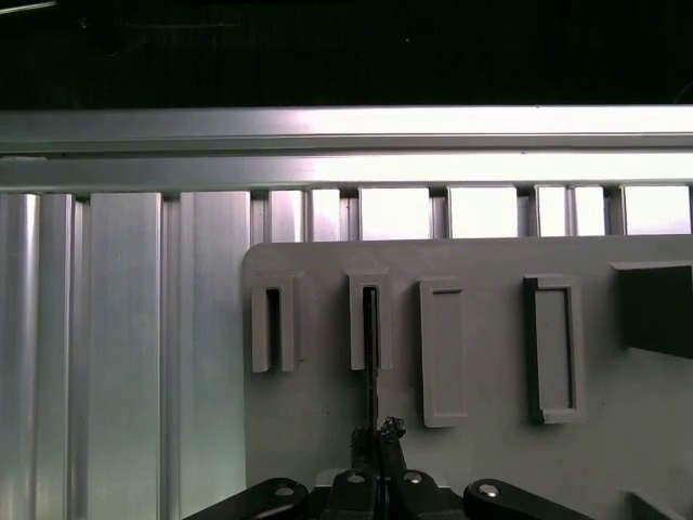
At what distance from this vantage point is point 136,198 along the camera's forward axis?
0.615 ft

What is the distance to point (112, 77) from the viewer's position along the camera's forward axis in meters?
0.975

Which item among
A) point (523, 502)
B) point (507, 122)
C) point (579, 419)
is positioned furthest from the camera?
point (507, 122)

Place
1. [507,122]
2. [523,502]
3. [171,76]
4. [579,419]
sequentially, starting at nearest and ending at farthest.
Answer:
[523,502], [579,419], [507,122], [171,76]

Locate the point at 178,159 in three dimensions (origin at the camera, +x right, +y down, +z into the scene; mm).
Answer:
(-74, -47, 188)

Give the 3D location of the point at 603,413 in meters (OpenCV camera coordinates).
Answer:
(0.110, 0.063, 0.181)

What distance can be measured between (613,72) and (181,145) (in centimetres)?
114.9

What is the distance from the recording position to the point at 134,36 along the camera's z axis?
0.979 metres

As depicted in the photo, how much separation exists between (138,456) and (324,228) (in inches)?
5.01

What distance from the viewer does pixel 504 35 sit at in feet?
3.262

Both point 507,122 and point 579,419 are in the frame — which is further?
point 507,122

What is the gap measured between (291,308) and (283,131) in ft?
0.265

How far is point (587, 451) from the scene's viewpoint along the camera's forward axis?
0.180 meters

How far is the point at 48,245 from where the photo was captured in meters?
0.187

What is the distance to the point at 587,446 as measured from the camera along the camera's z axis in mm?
180

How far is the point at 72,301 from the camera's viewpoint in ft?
0.609

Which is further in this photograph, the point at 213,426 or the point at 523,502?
the point at 213,426

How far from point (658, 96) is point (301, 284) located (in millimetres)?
1199

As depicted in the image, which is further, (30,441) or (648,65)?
(648,65)

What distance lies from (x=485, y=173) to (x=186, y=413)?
16.8 cm

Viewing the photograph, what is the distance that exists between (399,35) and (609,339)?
3.235 ft

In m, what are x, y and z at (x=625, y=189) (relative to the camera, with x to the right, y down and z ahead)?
(0.127, -0.035, 0.192)

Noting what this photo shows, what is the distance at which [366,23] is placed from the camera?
989mm
